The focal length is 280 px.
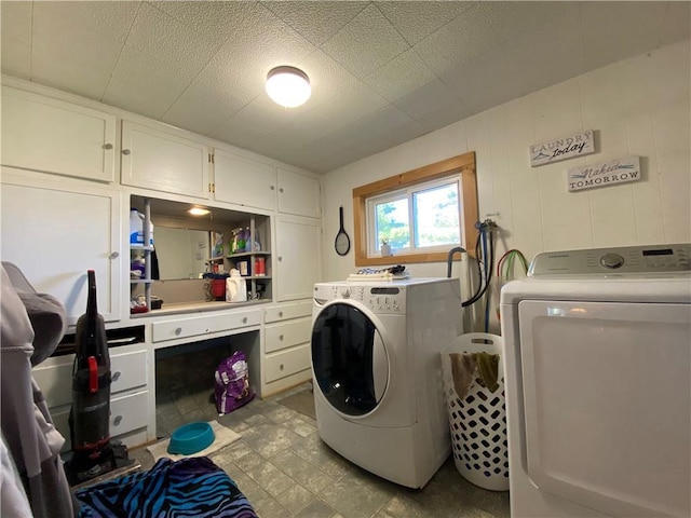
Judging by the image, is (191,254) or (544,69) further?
(191,254)

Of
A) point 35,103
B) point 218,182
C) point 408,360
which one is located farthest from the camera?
point 218,182

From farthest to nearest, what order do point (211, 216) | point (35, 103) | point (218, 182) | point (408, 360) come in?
point (211, 216), point (218, 182), point (35, 103), point (408, 360)

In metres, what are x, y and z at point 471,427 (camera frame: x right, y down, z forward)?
(0.62, 0.83, 1.38)

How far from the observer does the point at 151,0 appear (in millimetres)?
1136

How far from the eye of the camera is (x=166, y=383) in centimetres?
260

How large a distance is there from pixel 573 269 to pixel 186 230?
2.88 m

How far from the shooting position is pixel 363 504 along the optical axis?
1.27 metres

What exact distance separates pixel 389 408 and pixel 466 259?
118 centimetres

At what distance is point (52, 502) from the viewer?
76 centimetres

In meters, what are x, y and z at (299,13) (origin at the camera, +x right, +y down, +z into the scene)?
(-0.20, -1.05, 1.20)

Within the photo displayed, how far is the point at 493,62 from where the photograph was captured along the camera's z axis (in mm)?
1528

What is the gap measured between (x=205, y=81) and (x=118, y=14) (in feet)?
1.47

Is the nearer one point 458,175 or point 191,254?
point 458,175

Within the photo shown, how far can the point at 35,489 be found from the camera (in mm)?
676

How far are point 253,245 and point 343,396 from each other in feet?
5.48

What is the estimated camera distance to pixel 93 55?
1.39 meters

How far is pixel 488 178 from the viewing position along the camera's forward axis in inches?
78.1

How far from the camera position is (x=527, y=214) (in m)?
1.82

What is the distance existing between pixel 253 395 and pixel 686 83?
3.36 metres

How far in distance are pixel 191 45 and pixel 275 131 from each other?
86 centimetres

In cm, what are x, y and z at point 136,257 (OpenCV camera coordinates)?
(-149, -1, 200)

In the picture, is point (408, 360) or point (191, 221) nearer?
point (408, 360)
